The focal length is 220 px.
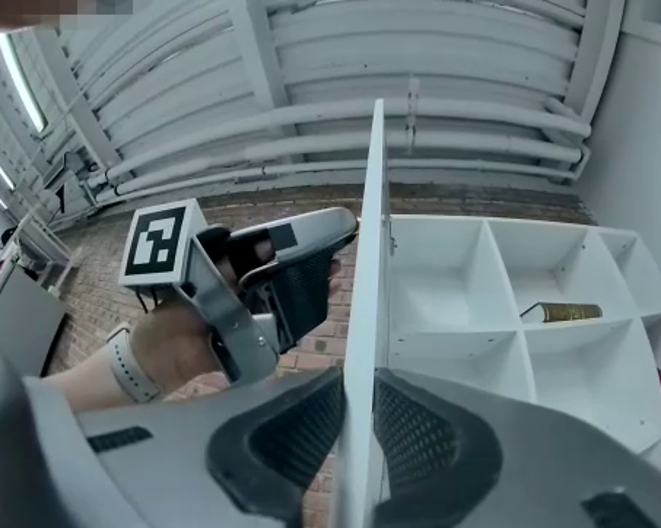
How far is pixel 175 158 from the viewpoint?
1.326m

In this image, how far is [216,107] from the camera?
1.280 metres

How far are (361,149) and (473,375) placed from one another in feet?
3.726

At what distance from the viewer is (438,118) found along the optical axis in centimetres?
105.1

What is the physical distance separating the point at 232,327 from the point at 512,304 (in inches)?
19.39

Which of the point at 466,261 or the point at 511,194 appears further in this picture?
the point at 511,194

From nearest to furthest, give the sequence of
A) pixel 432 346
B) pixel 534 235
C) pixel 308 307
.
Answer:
pixel 308 307, pixel 432 346, pixel 534 235

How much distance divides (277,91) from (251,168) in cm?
47.4

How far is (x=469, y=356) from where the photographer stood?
1.567ft

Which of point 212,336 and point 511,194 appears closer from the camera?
point 212,336

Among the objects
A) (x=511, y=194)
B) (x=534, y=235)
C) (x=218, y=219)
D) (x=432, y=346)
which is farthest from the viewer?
(x=218, y=219)

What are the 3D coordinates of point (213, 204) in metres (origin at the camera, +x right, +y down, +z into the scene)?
(-0.787, -0.391, 1.399)

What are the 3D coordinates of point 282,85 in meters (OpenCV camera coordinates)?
(-0.315, -1.054, 1.106)

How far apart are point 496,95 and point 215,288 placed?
1.649 metres

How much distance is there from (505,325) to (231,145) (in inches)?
65.16

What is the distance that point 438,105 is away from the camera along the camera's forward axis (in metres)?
0.763

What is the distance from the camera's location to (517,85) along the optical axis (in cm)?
80.2

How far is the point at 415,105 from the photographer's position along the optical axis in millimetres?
793

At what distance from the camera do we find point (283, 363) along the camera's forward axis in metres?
0.697

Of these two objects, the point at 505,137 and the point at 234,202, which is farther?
the point at 234,202

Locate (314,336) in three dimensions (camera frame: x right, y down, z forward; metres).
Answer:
(-0.058, 0.245, 0.733)

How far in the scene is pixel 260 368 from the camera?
0.518ft

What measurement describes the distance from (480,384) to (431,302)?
284mm
